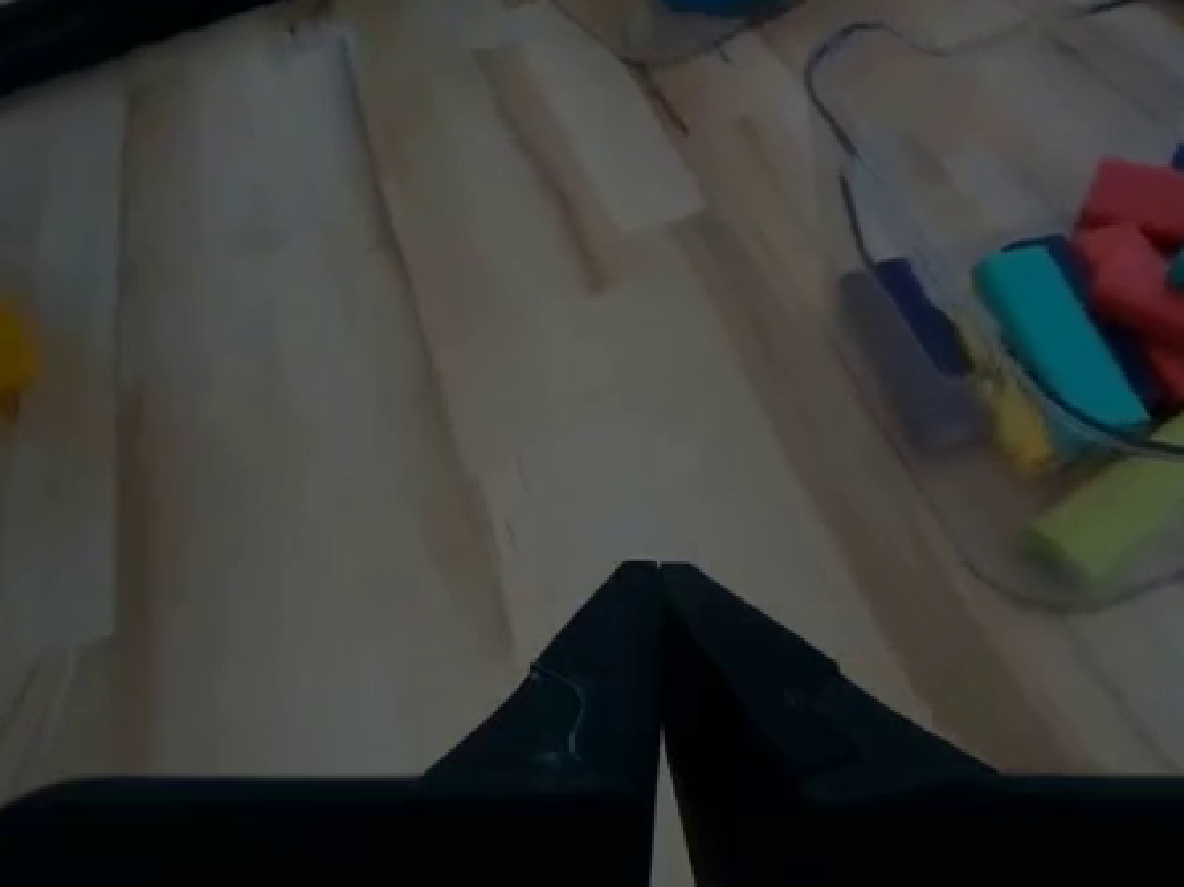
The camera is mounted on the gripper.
**Question:** If a marble started at the long red block at pixel (x=1134, y=297) and rolled straight toward the right edge of the photo, would it cross the photo's centre line?
**Answer:** no

**Question:** Were the photo reflected across its horizontal midline, where would the long red block at pixel (x=1134, y=297) end up, right or left?
**Answer:** right

**Question:** If you faced the camera, which of your ears, left or right, would be farther from the blue block at pixel (x=1034, y=303)?
**Answer:** right

